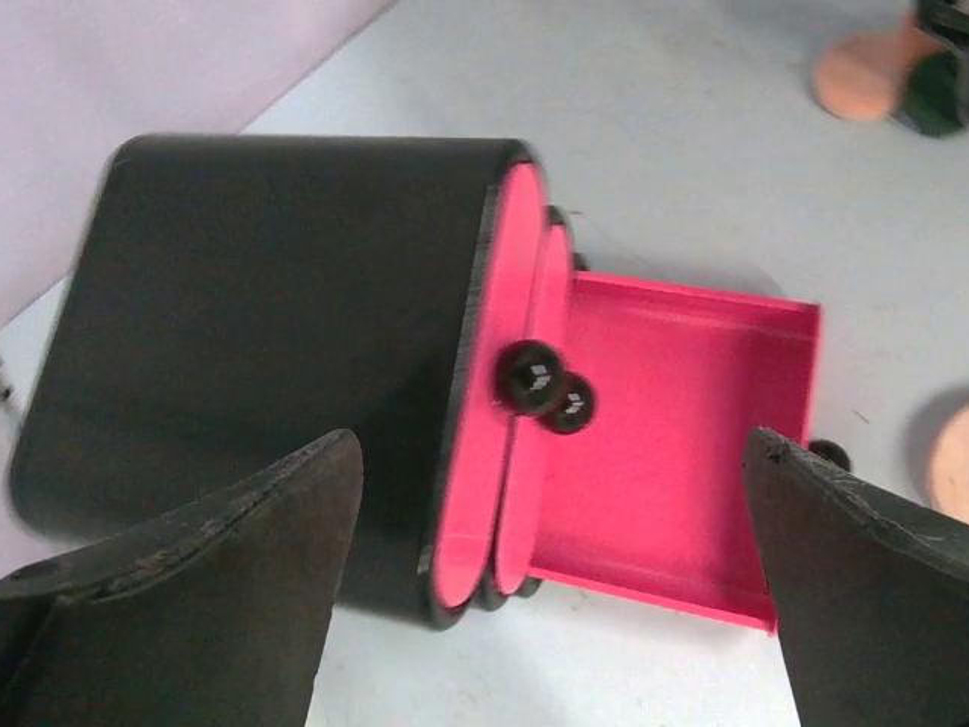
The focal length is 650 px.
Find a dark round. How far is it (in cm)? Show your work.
Pixel: (529, 364)
Edge pixels: (530, 341), (530, 415)
Size in the image = 415 − 341 = 74 px
Real size ≈ 2.9 cm
Distance = focal length × real size ÷ size in the image = 650 × 2.9 ÷ 74 = 25.5 cm
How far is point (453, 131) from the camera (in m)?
0.476
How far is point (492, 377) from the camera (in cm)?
25.3
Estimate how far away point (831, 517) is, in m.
0.101
